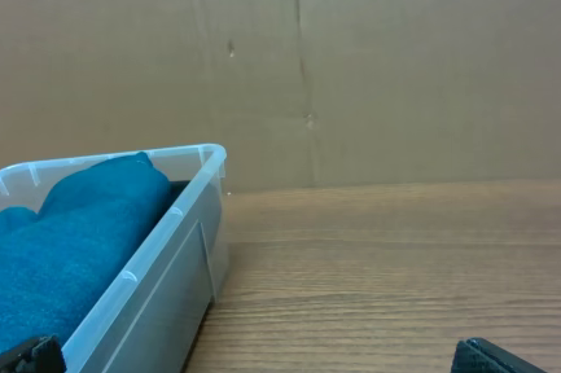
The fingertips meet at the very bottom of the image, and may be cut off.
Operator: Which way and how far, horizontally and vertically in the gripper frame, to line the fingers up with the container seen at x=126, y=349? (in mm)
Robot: left by 77, down by 107
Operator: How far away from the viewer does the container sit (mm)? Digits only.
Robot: 246
